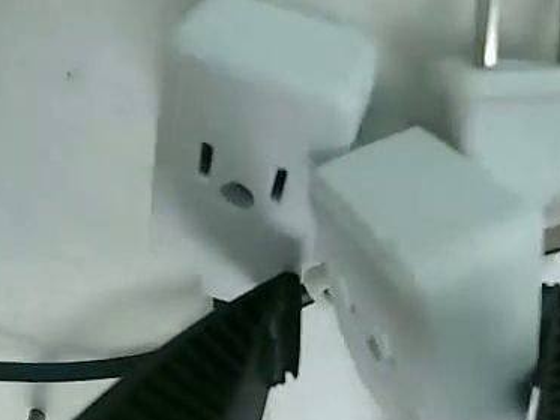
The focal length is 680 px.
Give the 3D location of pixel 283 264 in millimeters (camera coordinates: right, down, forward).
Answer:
(1, 11, 132)

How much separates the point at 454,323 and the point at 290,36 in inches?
2.06

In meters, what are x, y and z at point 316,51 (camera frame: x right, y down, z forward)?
(0.006, -0.026, 0.110)

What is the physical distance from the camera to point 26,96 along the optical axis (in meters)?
0.139

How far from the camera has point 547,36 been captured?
0.104 meters

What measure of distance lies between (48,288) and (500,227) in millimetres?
121

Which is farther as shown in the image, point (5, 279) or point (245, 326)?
point (5, 279)

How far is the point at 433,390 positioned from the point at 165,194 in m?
0.064

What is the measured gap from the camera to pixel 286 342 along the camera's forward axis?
0.411ft

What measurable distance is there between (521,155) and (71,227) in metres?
0.100

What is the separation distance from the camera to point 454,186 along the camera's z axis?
0.332 feet

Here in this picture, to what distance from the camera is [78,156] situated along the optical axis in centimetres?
14.5

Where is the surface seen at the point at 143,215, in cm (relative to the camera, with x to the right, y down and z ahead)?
(-3.0, 0.1, 15.0)

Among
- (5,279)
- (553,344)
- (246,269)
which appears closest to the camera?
(553,344)

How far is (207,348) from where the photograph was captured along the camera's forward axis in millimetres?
110

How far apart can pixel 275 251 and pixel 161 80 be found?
0.126 feet

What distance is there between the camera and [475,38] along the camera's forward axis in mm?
107

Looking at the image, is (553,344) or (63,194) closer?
(553,344)

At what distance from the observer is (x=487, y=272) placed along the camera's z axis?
9.3cm

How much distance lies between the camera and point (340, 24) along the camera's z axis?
11.3cm

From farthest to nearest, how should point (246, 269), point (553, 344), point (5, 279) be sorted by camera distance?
point (5, 279), point (246, 269), point (553, 344)

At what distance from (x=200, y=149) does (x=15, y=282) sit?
0.081m

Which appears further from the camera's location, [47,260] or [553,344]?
[47,260]
